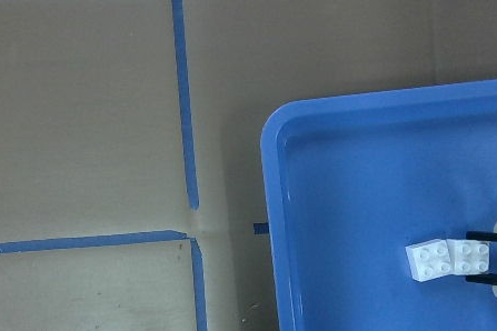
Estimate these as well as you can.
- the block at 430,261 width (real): 37 mm
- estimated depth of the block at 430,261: 474 mm
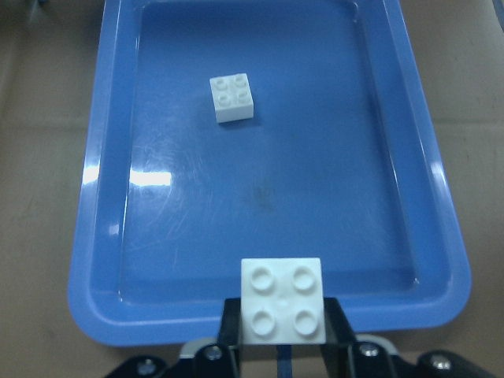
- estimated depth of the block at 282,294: 145 mm
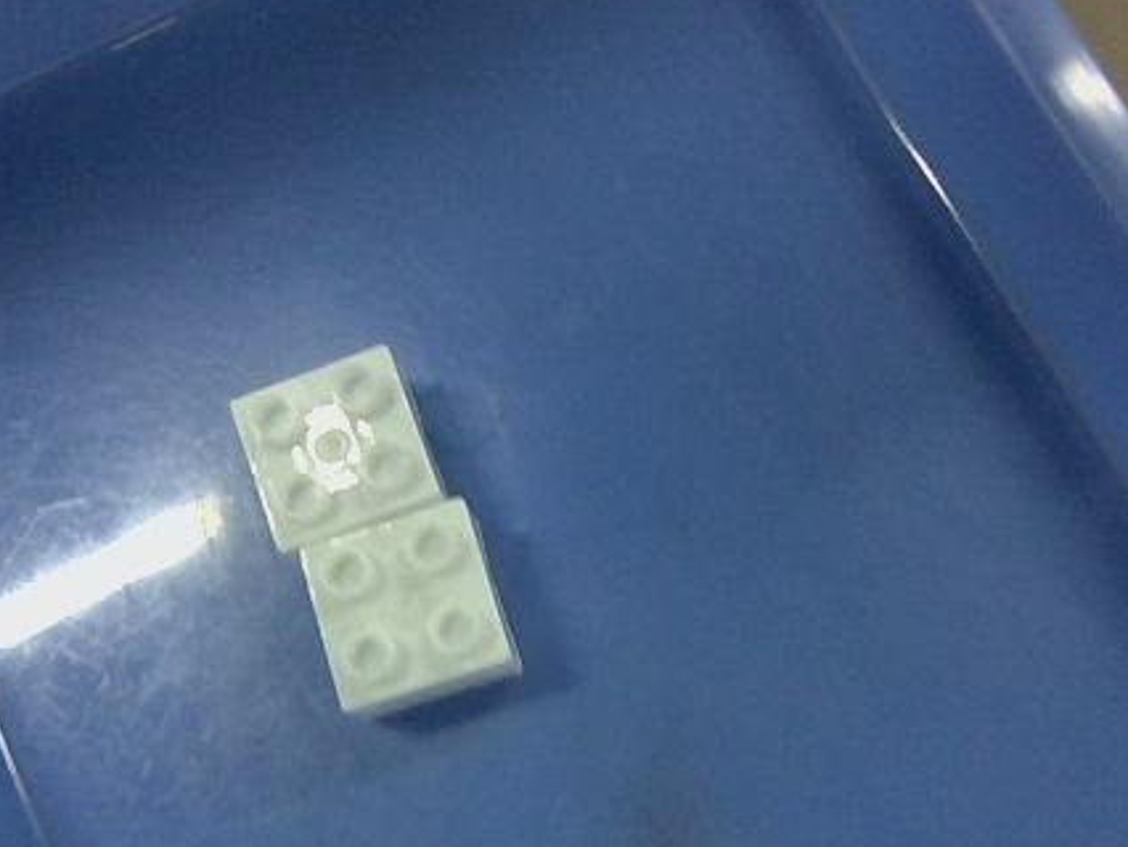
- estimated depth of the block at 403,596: 224 mm
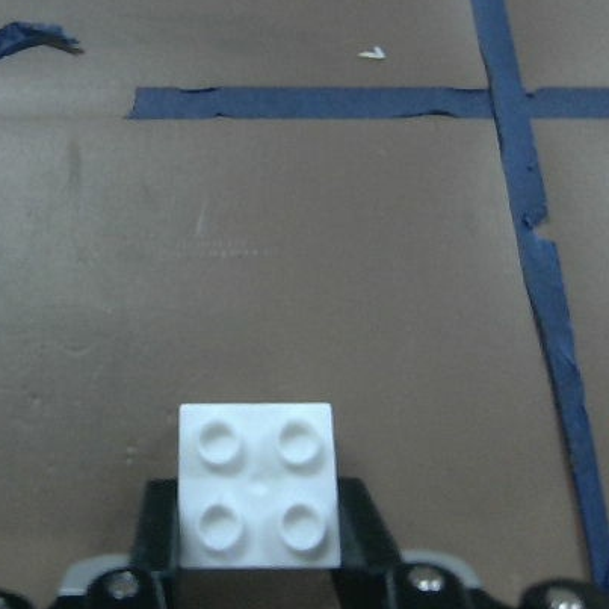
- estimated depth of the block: 143 mm
